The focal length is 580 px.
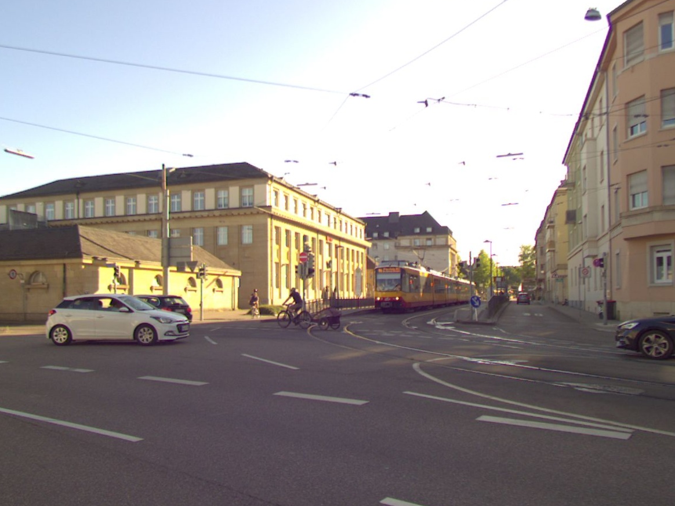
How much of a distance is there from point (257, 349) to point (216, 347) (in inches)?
56.0

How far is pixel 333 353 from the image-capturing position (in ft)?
43.6

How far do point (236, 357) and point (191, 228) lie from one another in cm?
5044

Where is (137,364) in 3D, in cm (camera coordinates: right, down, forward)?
(-410, 223, 1158)

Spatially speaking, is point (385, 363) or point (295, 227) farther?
point (295, 227)

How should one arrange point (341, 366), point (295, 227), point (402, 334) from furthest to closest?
point (295, 227) → point (402, 334) → point (341, 366)

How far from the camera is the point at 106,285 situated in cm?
3522

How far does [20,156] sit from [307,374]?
23881mm

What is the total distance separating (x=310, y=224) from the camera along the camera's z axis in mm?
68701

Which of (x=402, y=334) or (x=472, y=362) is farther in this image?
(x=402, y=334)

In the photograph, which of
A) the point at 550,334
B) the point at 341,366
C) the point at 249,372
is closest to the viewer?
the point at 249,372

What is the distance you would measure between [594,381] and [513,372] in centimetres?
127

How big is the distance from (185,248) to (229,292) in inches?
565

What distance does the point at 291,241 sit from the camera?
6480cm

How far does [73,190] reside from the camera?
67.7 meters

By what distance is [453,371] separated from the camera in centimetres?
1016

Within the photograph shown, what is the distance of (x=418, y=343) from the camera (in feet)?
53.7

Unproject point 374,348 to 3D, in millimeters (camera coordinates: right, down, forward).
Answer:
(942, 2386, 14886)

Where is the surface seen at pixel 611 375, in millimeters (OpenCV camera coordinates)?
(4555, 2000, 9760)

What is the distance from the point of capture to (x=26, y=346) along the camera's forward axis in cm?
1650

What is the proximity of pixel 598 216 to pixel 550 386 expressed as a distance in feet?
114

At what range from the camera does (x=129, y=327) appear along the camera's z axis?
15.6 metres

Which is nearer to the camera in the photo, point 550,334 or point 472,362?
point 472,362
